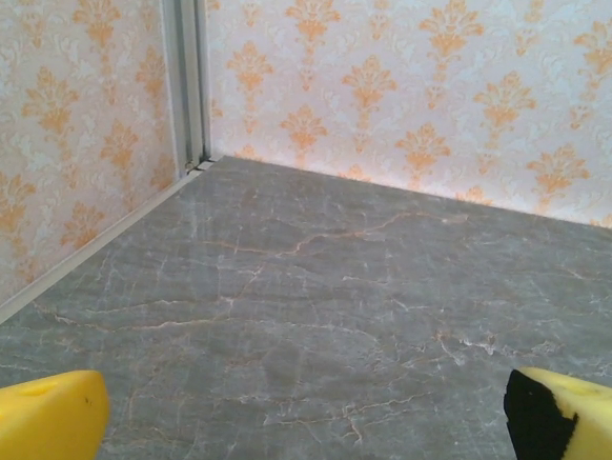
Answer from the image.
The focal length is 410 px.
Looking at this photo, what's the depth of pixel (362, 91)? 46.8 cm
For this image, is the camera closer to pixel (461, 373) or not, when compared with pixel (588, 41)? yes
Which of pixel (556, 75) and pixel (54, 131) is at the front, depth-wise? pixel (54, 131)
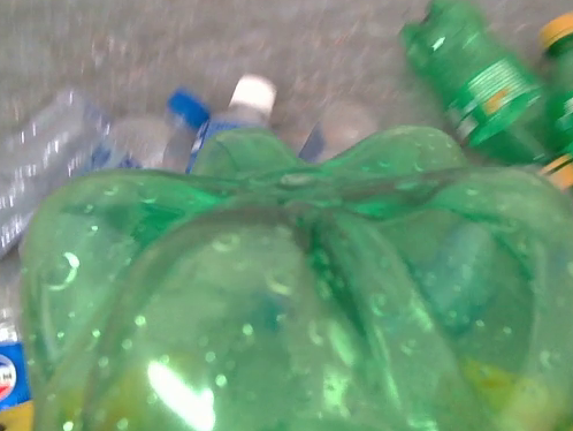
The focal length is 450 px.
Looking at this photo, what's the depth of pixel (199, 13)? 40.8 cm
For this image, is the camera closer to pixel (123, 36) or not, when compared with pixel (30, 184)? no
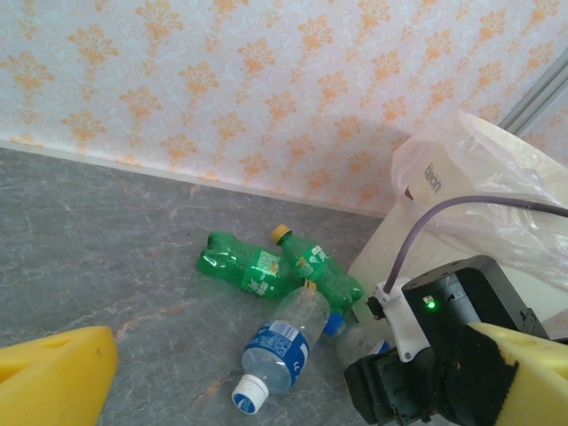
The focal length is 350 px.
Looking at this photo, what's the depth of pixel (179, 404)? 33.9 cm
For this image, is the camera closer to pixel (216, 280) or not, when compared with pixel (523, 255)? no
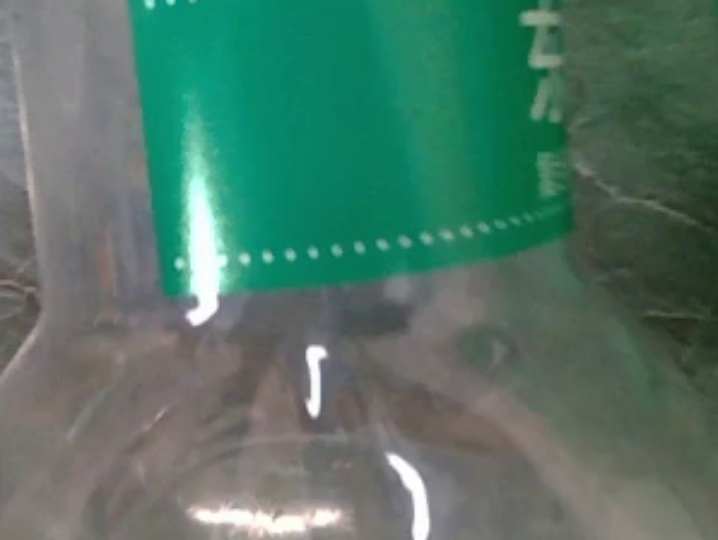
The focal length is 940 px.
Looking at this photo, what's the depth of pixel (220, 109)? 6.6 cm
For this image, is the camera closer to pixel (463, 104) or not, when compared with pixel (618, 208)? yes
